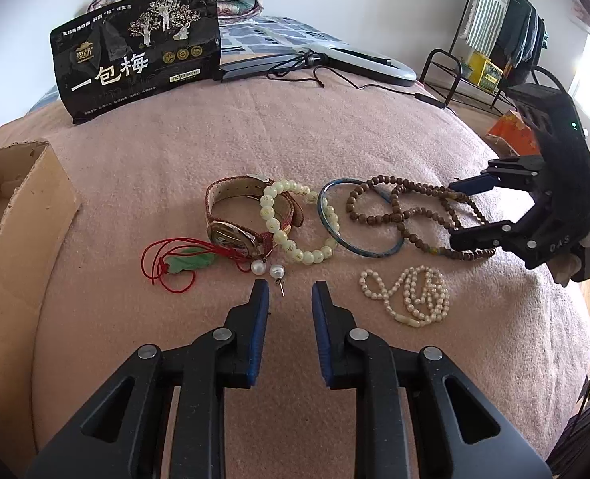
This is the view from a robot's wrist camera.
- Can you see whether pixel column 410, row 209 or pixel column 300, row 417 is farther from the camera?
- Pixel column 410, row 209.
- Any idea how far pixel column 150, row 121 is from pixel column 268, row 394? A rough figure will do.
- 277 millimeters.
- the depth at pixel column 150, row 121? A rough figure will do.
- 215 millimeters.
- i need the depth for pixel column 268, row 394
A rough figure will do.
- 104 millimeters.
